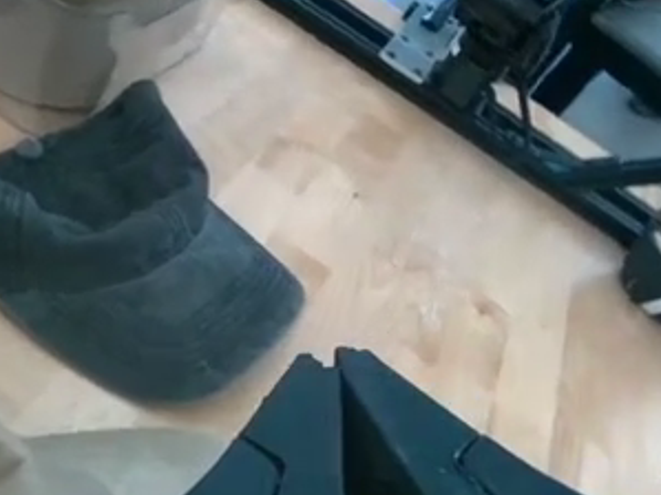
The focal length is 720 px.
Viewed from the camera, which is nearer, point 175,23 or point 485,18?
point 175,23

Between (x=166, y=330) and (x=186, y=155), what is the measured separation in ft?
0.380

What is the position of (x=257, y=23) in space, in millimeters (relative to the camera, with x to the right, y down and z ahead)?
(-71, -214, 678)

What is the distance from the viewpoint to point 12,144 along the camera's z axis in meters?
0.432

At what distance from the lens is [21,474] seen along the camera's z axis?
22.7cm

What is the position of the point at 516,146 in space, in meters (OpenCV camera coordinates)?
(0.179, -0.098, 0.718)

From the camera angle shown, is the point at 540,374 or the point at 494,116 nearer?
the point at 540,374

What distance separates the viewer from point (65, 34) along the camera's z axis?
0.410m

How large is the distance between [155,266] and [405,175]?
0.302 meters

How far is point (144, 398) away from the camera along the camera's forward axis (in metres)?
0.360

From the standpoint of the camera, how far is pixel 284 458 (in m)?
0.070

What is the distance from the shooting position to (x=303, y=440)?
7.5 cm

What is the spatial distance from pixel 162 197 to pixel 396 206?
0.781 ft

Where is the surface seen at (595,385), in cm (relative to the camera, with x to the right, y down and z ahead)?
(19.8, 10.4, 56.1)

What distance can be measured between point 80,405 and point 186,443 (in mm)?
62

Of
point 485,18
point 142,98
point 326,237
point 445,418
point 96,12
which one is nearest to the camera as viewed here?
point 445,418

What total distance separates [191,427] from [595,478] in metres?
0.284

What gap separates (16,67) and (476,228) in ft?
1.268

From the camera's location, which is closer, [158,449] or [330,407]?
[330,407]

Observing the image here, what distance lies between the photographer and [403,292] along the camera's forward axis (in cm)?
52.4

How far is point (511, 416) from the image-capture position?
0.493m

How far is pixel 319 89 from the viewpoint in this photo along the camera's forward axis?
65.4 centimetres

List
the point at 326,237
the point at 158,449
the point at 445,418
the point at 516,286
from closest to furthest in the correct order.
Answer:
the point at 445,418 → the point at 158,449 → the point at 326,237 → the point at 516,286
